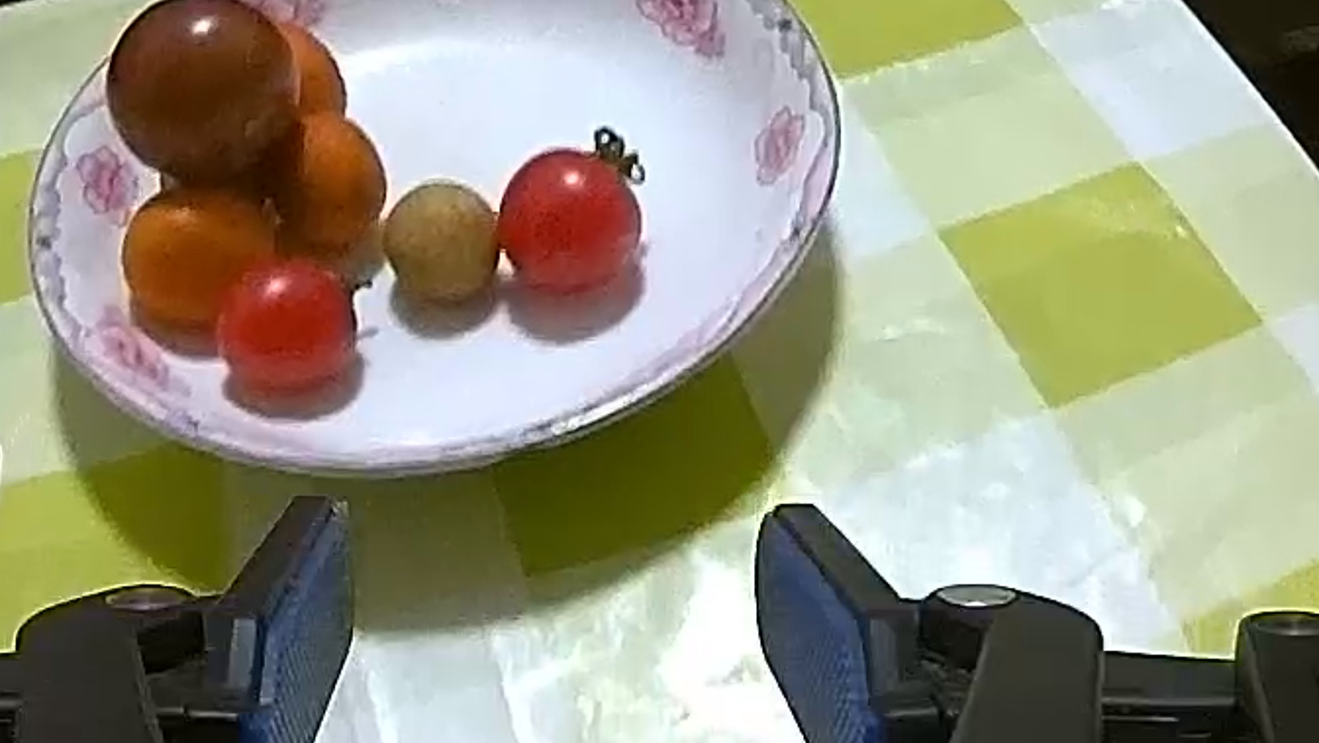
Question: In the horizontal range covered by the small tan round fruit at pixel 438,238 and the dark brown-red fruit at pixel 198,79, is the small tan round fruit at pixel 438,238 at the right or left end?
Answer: right

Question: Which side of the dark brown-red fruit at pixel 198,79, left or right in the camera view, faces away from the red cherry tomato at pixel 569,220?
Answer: left

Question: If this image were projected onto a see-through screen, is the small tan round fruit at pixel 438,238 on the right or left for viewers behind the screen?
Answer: right

